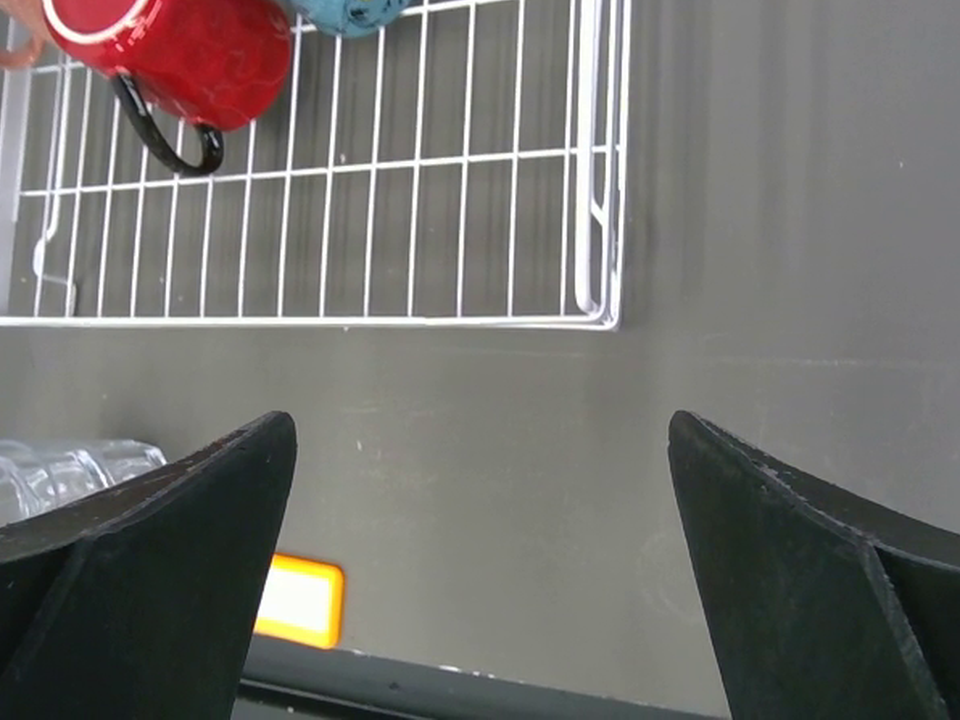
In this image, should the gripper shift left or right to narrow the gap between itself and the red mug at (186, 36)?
left
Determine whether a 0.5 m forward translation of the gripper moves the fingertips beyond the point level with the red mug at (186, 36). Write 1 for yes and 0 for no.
1
